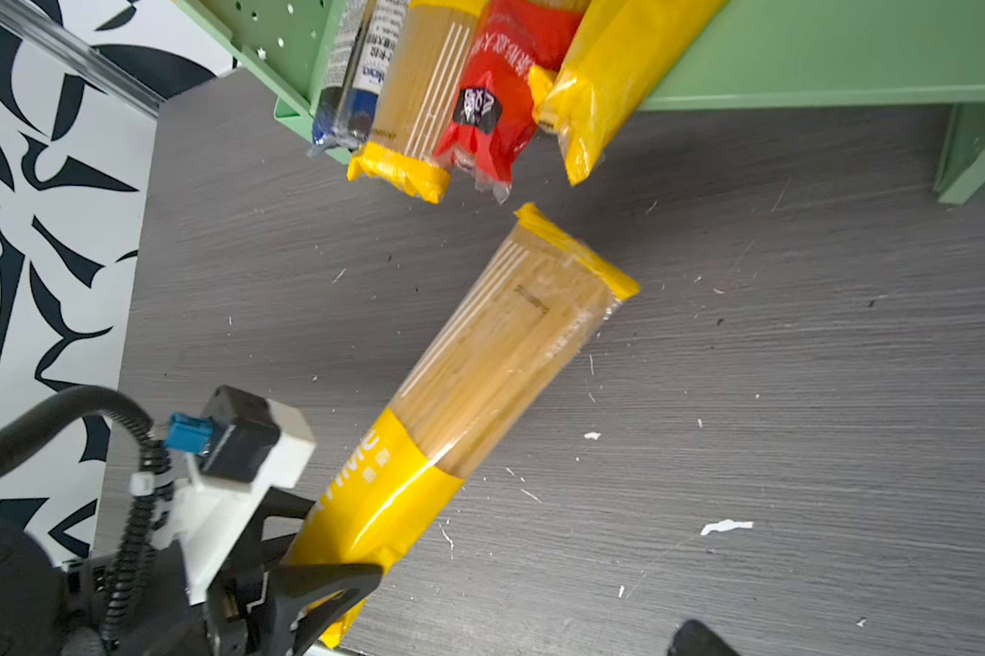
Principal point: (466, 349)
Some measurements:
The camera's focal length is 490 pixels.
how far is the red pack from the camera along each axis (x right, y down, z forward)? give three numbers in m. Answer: (0.050, -0.191, 0.308)
